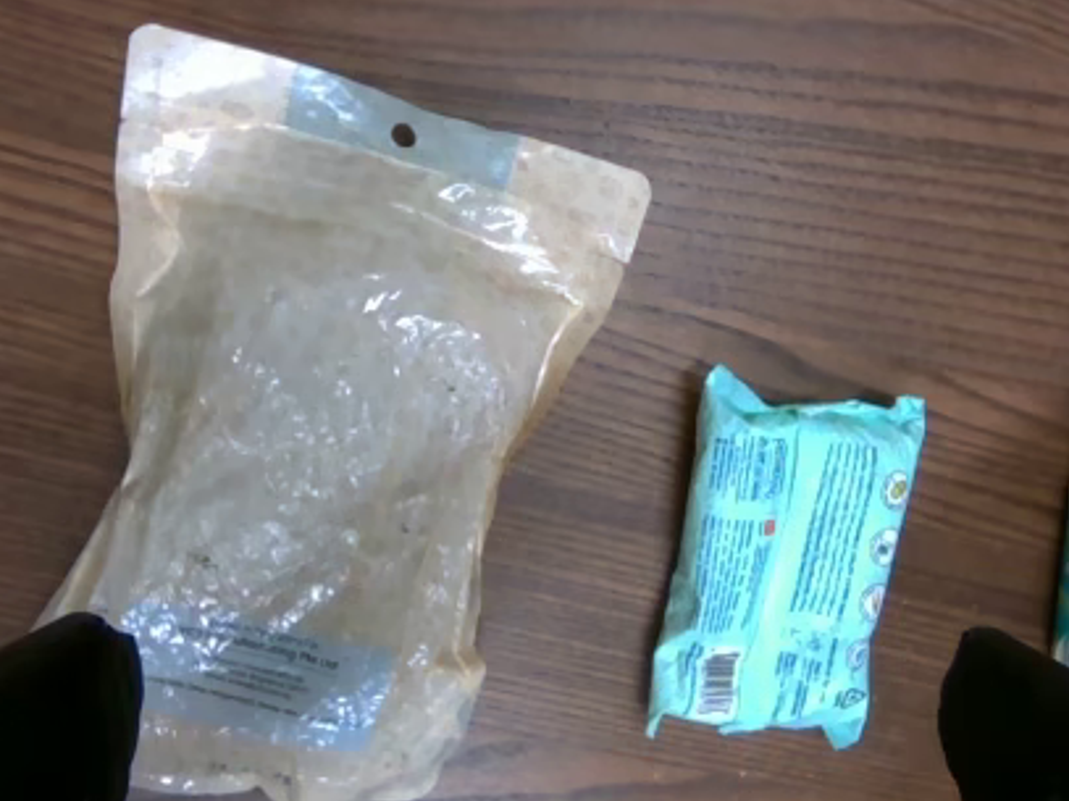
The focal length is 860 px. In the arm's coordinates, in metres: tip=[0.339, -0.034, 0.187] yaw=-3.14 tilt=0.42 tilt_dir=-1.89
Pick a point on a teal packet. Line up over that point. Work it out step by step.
Teal packet: pixel (805, 466)
Going straight down, the gripper lands at: (449, 447)
Gap right in the picture ≈ 0.114 m
Gap up in the picture ≈ -0.008 m
Picture right, in the arm's axes = (cos(yaw), sin(yaw)) = (cos(-3.14), sin(-3.14)) = (-1.000, -0.002)
Picture up, in the arm's axes = (-sin(yaw), cos(yaw)) = (0.002, -1.000)
Move = gap right × picture right + gap up × picture up = 0.114 × (-1.000, -0.002) + (-0.008) × (0.002, -1.000) = (-0.114, 0.008) m
Goal = tip + move = (0.339, -0.034) + (-0.114, 0.008) = (0.225, -0.026) m
Distance to move = √((-0.114)² + 0.008²) = 0.114 m
Already lined up (within 0.02 m)? 0.114 ≥ 0.02, so no
